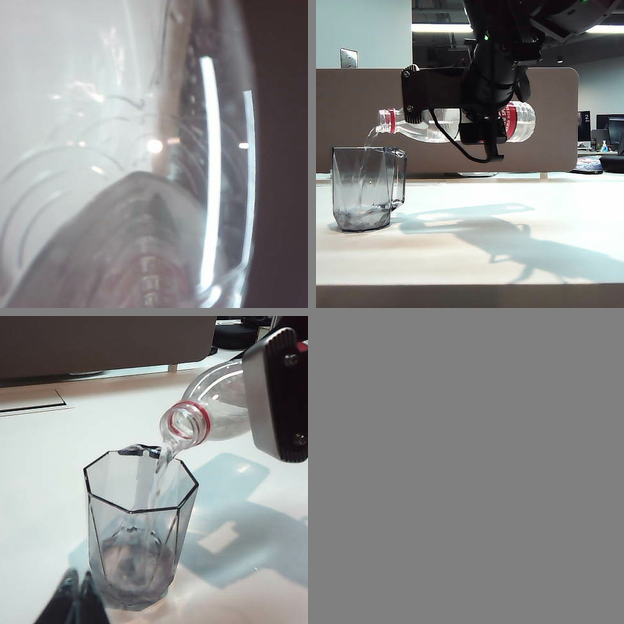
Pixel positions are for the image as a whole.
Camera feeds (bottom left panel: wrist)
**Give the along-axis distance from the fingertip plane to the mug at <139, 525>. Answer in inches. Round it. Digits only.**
4

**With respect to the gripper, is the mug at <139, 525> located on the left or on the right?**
right

